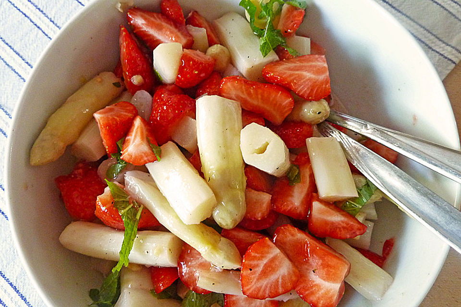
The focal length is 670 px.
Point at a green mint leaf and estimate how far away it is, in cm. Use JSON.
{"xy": [360, 199], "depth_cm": 30.3}
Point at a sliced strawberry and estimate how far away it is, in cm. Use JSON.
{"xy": [259, 98], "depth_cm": 30.2}
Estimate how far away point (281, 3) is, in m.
0.314
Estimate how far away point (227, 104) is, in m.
0.294
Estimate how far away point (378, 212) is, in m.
0.320
